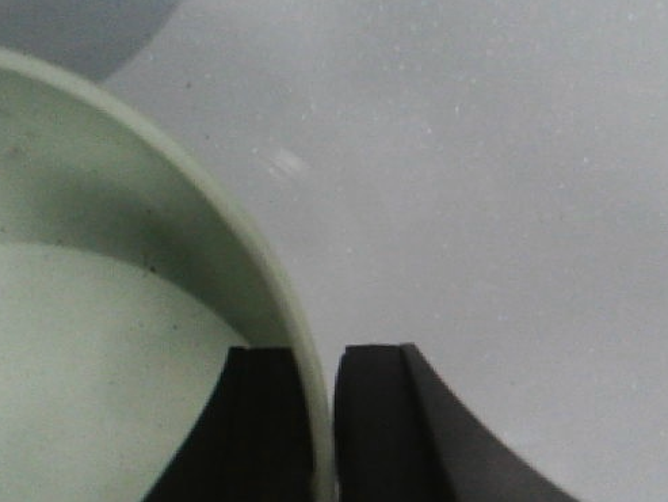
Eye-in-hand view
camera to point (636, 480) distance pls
Looks like 16 cm.
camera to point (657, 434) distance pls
Looks like 15 cm.
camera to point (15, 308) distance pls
Looks like 15 cm.
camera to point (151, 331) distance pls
Looks like 15 cm.
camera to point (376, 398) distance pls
Looks like 10 cm.
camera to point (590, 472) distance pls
Looks like 16 cm.
